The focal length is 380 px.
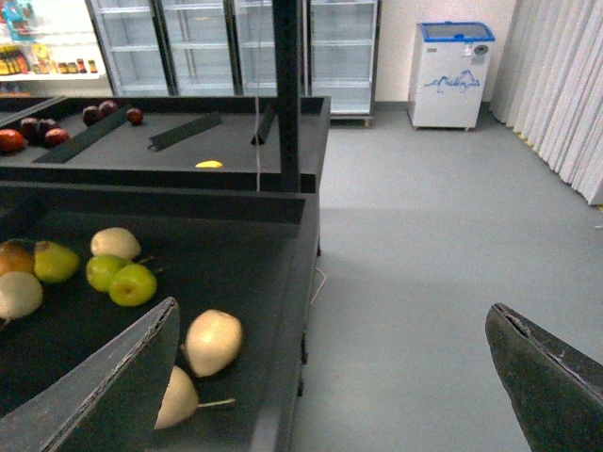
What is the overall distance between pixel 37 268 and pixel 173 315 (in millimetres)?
725

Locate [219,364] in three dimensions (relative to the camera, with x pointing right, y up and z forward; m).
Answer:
(-0.115, -0.187, 0.520)

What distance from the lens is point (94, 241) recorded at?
27.95 inches

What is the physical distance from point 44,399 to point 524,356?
0.316 feet

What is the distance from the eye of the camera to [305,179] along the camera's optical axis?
2.830ft

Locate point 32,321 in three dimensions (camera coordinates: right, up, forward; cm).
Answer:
(-46.5, -15.7, 64.1)

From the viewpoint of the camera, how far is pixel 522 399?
0.281ft

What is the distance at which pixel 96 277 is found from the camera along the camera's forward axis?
64.6 centimetres

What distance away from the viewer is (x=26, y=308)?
62.5 centimetres

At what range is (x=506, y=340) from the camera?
0.297 feet

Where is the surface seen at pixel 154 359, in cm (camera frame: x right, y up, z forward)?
(-3.3, -2.9, 8.4)

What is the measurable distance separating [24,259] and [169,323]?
2.494 ft

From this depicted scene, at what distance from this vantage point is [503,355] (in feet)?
0.302

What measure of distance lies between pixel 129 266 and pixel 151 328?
632mm

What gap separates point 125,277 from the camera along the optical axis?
24.78 inches

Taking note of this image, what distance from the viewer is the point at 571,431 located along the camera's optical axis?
73 millimetres

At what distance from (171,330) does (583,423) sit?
3.52 inches
